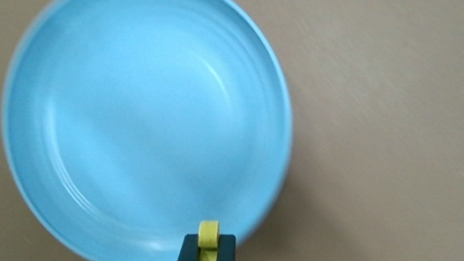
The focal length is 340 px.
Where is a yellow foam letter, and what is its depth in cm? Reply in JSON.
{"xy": [207, 235], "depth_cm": 15.1}
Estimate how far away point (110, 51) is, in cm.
23.9
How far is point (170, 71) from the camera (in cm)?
23.5
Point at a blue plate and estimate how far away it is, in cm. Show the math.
Pixel: (146, 117)
Opposite edges: (10, 165), (281, 69)
Size in the image = sqrt((281 - 10)^2 + (165 - 69)^2) = 288 px
Actual size: about 19.4 cm
Distance from the camera = focal length * actual size / size in the image = 340 * 19.4 / 288 = 22.9 cm
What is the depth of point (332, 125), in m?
0.225
